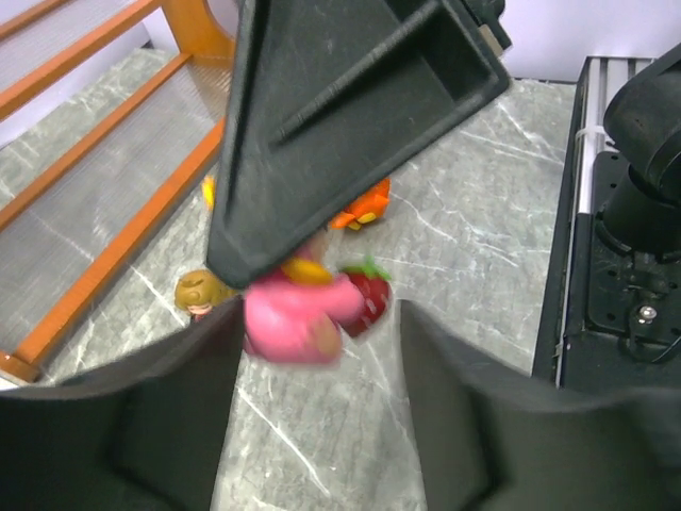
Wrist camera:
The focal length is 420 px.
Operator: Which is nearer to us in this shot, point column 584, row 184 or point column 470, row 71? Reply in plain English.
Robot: Pretty sure it's point column 470, row 71.
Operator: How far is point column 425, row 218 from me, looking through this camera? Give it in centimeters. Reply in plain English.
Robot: That's 39.2 centimetres.
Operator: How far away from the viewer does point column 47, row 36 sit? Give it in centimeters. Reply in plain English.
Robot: Its depth is about 40.5 centimetres.
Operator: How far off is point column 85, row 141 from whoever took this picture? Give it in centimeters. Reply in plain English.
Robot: 53.7 centimetres or so.
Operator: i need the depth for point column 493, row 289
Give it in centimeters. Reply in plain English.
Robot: Somewhere near 33.7 centimetres.
